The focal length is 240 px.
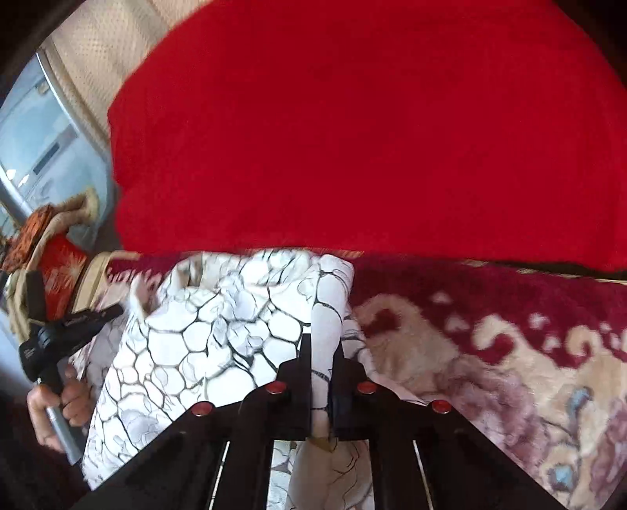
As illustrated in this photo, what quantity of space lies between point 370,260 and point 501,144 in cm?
18.5

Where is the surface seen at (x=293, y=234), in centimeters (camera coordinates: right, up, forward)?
(-2.9, 5.1, 29.3)

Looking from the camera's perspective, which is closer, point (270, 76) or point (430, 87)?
point (430, 87)

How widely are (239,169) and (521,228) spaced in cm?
35.2

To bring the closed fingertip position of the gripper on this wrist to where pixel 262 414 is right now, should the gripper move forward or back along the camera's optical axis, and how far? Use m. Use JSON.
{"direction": "back", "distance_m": 0.063}

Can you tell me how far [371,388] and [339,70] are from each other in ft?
0.998

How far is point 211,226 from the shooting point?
1.139 ft

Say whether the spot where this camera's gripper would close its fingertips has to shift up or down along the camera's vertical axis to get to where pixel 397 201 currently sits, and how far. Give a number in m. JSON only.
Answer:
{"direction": "up", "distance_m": 0.112}

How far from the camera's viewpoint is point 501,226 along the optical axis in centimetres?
18.5

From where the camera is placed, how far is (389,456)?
49 mm

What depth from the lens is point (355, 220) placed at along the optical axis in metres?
0.255

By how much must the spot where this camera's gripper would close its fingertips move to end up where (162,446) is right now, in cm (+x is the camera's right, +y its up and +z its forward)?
(-4.7, -1.4, -8.3)

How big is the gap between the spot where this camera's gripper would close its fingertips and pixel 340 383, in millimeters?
46

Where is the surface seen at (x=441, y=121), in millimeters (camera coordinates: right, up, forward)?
(122, 154, 179)

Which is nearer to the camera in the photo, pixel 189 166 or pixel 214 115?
pixel 214 115

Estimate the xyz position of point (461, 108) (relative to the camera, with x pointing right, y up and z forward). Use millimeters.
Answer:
(142, 166, 163)

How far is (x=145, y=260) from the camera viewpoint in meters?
0.444

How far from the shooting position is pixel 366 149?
0.739 ft

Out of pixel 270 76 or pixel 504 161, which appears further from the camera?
pixel 270 76

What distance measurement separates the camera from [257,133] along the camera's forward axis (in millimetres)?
272

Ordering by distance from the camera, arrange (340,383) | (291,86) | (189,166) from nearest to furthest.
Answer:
(340,383) → (291,86) → (189,166)

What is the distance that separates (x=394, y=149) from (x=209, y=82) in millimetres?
318

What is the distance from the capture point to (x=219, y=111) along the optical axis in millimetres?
281

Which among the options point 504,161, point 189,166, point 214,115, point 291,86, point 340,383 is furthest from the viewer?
point 189,166

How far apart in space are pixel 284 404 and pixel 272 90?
13.22 inches

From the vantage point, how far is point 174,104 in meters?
0.307
